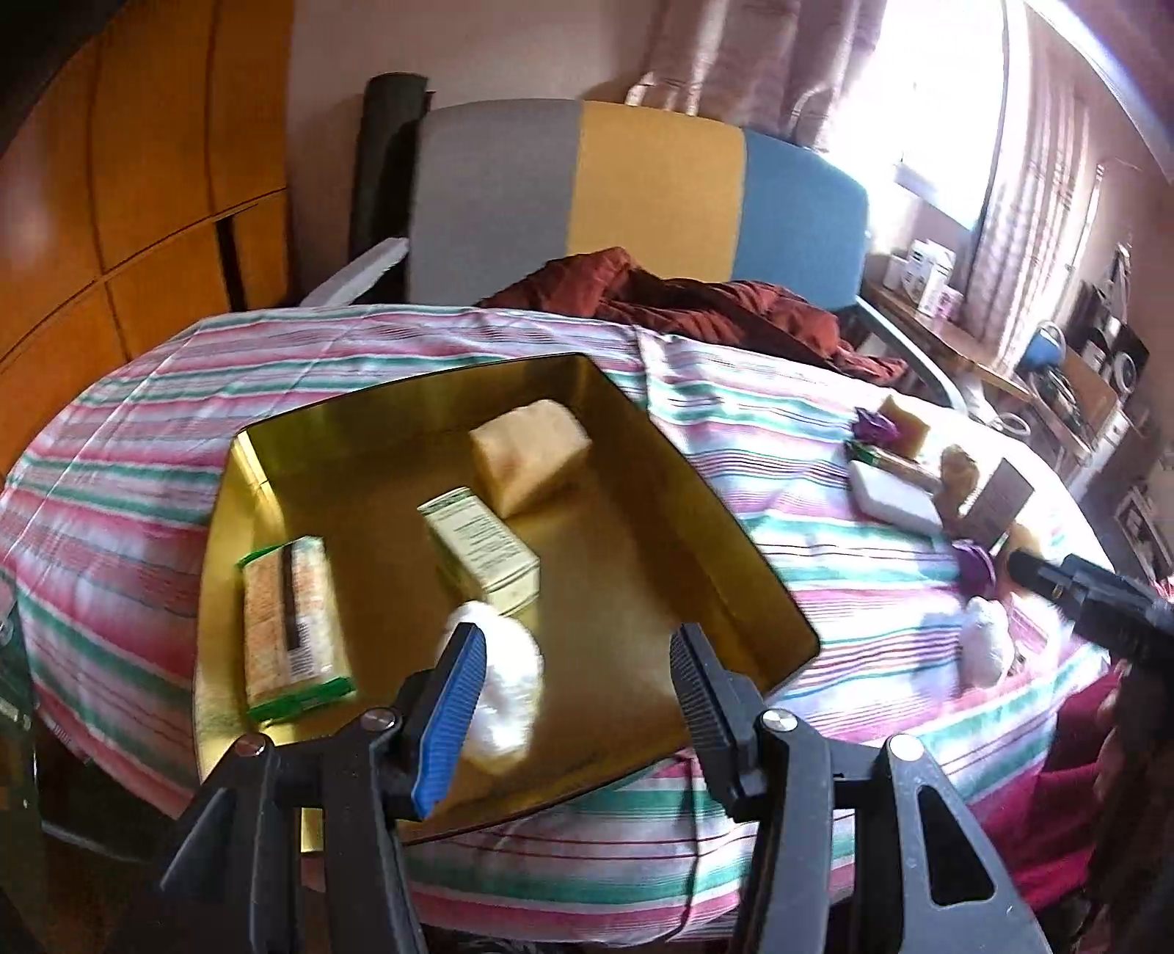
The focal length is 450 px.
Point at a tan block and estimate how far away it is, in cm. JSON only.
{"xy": [529, 456], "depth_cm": 27.8}
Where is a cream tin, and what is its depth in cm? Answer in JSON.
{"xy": [481, 551], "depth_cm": 22.5}
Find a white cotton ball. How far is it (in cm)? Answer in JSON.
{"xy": [507, 683], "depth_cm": 17.6}
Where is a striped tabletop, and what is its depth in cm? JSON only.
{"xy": [830, 566], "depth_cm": 28.3}
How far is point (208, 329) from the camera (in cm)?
49.1
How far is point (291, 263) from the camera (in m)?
1.036
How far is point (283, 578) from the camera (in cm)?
21.3
